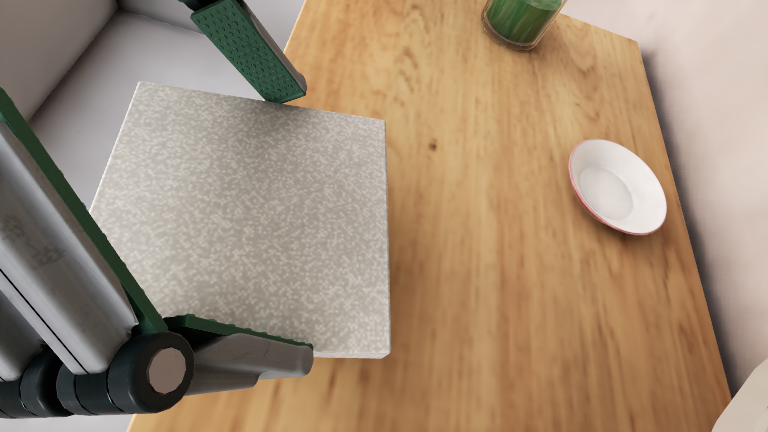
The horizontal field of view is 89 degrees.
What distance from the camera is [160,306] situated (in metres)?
0.178

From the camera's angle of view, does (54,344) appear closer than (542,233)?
Yes

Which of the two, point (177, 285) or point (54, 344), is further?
point (177, 285)

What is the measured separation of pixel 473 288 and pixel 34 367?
0.888 ft

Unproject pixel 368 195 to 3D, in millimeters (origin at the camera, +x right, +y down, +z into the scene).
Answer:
(-9, -12, 232)

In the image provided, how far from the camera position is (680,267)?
0.388 metres

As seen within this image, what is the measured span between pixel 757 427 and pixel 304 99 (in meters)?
0.356

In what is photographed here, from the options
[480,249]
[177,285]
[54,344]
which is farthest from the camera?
[480,249]

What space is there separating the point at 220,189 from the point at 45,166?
12.6 cm

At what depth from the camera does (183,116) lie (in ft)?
0.741

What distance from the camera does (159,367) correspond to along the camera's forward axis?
9.9cm

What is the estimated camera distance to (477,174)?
375 mm

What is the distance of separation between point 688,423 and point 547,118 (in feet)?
1.007

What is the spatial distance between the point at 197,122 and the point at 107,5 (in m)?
0.500

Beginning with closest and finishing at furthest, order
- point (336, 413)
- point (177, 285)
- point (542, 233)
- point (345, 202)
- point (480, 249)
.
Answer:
point (177, 285), point (345, 202), point (336, 413), point (480, 249), point (542, 233)

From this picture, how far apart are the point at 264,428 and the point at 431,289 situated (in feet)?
0.487

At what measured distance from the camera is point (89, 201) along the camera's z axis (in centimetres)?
44.8

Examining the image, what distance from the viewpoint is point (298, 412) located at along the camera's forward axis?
0.813 ft

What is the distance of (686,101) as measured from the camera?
0.479 metres

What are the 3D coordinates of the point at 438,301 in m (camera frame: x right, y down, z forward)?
(0.042, 0.066, 0.306)

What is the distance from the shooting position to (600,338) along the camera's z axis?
32.8 centimetres

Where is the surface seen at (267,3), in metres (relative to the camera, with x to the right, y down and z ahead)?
(-0.160, -0.292, 0.541)

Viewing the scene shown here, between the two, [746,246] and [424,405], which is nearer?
[424,405]
